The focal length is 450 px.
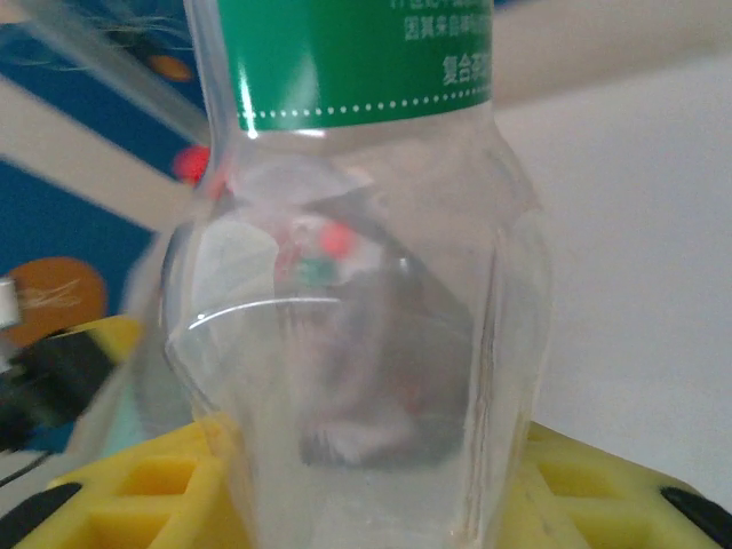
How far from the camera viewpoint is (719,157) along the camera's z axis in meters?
0.442

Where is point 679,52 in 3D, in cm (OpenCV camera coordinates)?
(36.6, -25.8, 51.5)

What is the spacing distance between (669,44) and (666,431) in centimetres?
42.9

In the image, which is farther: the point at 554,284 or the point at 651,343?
the point at 554,284

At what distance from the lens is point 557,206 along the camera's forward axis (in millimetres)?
527

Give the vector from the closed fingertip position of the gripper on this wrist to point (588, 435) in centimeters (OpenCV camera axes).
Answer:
(20.7, 11.5, 31.9)

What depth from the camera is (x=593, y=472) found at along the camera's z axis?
0.066 m

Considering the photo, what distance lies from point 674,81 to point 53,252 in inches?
35.79

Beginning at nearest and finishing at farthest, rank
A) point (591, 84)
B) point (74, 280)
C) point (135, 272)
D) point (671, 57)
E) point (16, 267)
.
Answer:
point (671, 57) → point (591, 84) → point (16, 267) → point (74, 280) → point (135, 272)

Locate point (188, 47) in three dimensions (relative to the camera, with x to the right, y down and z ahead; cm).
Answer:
(-28.6, -37.0, 72.5)

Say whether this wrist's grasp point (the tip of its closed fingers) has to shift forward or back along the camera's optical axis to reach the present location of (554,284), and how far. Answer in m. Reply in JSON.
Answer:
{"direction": "forward", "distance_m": 0.397}

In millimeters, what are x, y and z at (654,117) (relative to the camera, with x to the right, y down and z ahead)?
(326, -176, 499)

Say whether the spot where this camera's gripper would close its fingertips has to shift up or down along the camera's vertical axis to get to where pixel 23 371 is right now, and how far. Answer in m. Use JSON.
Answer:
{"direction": "down", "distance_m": 0.040}

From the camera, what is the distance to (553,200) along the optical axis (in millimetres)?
533

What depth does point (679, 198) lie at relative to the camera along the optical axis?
449mm

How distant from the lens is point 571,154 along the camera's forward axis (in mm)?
543

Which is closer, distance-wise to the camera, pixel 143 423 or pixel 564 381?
pixel 564 381

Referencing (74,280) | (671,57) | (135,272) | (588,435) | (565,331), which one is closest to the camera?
(588,435)

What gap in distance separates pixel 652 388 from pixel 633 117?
1.022 feet

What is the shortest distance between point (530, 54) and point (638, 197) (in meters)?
0.237

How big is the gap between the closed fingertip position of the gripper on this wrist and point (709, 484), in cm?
39.6

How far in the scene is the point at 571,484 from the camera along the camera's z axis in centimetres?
6.6

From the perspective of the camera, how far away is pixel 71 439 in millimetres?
748

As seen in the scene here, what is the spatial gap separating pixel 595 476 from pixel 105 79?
95.6 centimetres

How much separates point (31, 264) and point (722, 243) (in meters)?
0.910

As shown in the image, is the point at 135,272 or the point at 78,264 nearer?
the point at 78,264

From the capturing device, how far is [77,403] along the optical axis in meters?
0.343
